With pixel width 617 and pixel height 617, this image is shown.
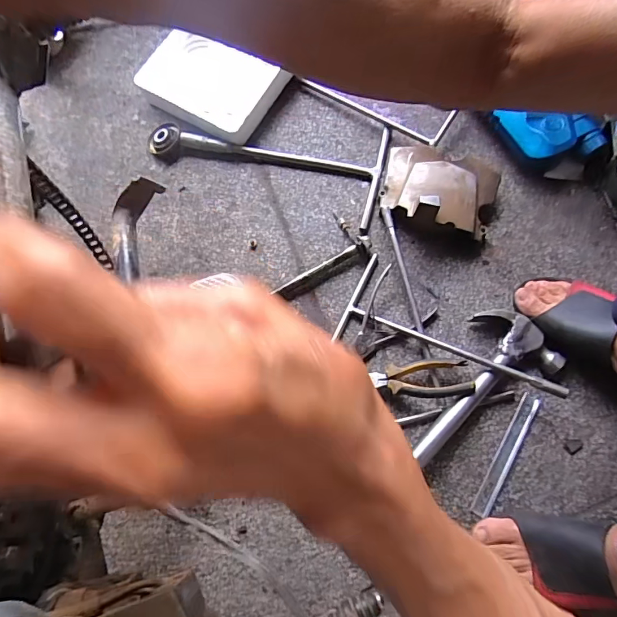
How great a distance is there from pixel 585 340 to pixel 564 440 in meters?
0.13

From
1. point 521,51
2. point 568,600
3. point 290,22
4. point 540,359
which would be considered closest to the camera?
point 290,22

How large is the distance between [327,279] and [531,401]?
32.0 cm

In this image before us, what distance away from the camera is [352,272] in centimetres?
63.9

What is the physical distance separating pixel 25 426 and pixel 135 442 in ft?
0.08

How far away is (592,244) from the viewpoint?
654 mm

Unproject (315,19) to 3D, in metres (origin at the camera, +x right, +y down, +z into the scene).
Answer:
(0.003, -0.138, 0.209)

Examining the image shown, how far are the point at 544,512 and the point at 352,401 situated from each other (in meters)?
0.53

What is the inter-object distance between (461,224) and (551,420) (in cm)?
28.7

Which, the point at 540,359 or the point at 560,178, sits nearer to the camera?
the point at 540,359

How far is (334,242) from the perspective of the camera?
65.4 centimetres

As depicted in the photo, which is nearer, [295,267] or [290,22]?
[290,22]

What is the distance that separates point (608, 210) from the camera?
26.64 inches

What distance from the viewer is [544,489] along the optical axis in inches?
21.49

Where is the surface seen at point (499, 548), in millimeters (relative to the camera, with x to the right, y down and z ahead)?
(217, 273, 499)

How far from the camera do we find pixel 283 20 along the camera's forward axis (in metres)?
0.20

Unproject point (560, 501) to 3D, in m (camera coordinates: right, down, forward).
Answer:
(0.311, 0.238, 0.541)

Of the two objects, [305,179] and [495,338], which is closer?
[495,338]

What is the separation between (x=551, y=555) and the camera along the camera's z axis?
0.48 meters

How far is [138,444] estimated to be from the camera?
0.10 meters

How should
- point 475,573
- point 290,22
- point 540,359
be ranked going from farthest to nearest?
point 540,359, point 290,22, point 475,573

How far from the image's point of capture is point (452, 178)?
2.089ft

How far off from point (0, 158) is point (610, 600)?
672 mm
